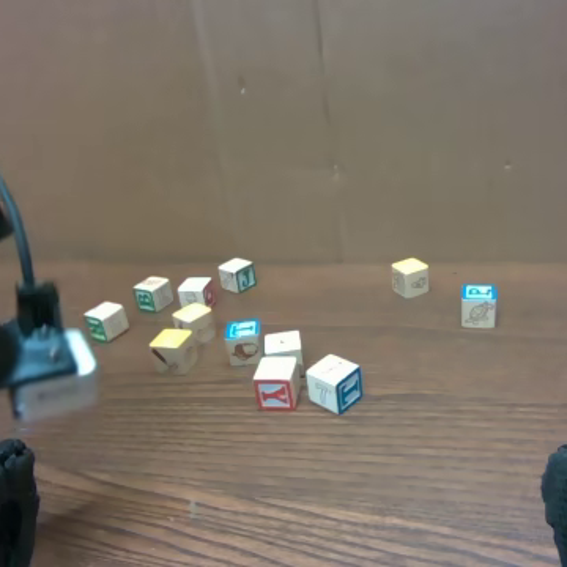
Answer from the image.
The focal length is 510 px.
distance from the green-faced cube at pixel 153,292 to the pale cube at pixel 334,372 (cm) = 27
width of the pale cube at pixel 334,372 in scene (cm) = 5
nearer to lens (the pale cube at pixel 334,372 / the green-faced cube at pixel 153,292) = pale cube
